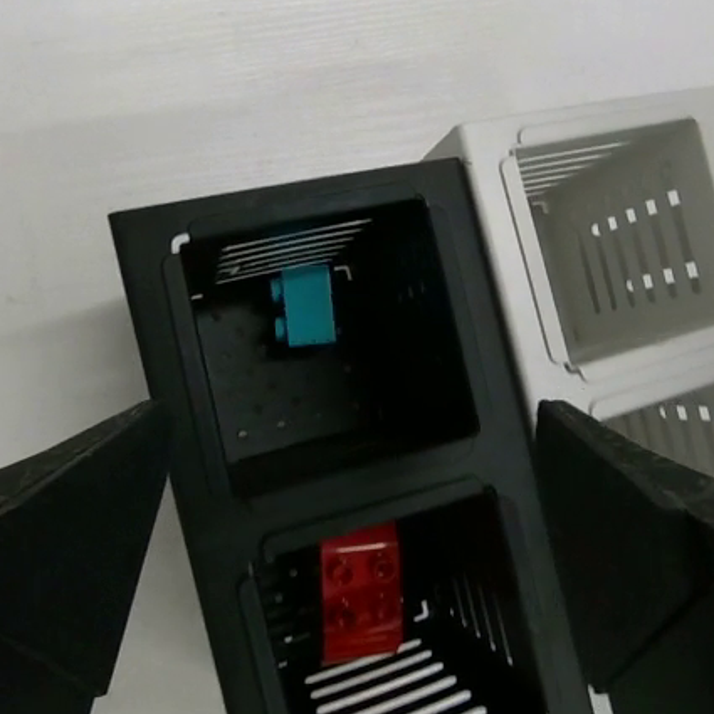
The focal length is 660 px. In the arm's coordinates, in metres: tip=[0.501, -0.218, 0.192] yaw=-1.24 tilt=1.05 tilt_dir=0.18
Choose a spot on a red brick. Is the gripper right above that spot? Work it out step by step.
Red brick: at (362, 592)
Where the gripper would land: (273, 425)
Offset right in the image ≈ 0.031 m
Offset up in the image ≈ -0.064 m
Image right, in the arm's axes = (cos(yaw), sin(yaw)) = (cos(-1.24), sin(-1.24)) = (0.325, -0.946)
Image up, in the arm's axes = (-sin(yaw), cos(yaw)) = (0.946, 0.325)
Move = offset right × image right + offset up × image up = 0.031 × (0.325, -0.946) + (-0.064) × (0.946, 0.325) = (-0.050, -0.050) m
New position = tip + move = (0.501, -0.218) + (-0.050, -0.050) = (0.451, -0.268) m
Distance to move = √((-0.050)² + (-0.050)²) = 0.071 m
Lined up (within 0.02 m)? 0.071 ≥ 0.02, so no
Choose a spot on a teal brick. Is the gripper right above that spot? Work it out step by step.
Teal brick: at (304, 306)
Where the gripper would land: (273, 425)
Offset right in the image ≈ 0.008 m
Offset up in the image ≈ 0.047 m
Image right, in the arm's axes = (cos(yaw), sin(yaw)) = (cos(-1.24), sin(-1.24)) = (0.325, -0.946)
Image up, in the arm's axes = (-sin(yaw), cos(yaw)) = (0.946, 0.325)
Move = offset right × image right + offset up × image up = 0.008 × (0.325, -0.946) + 0.047 × (0.946, 0.325) = (0.047, 0.008) m
New position = tip + move = (0.501, -0.218) + (0.047, 0.008) = (0.548, -0.210) m
Distance to move = √(0.047² + 0.008²) = 0.048 m
Lined up (within 0.02 m)? 0.048 ≥ 0.02, so no
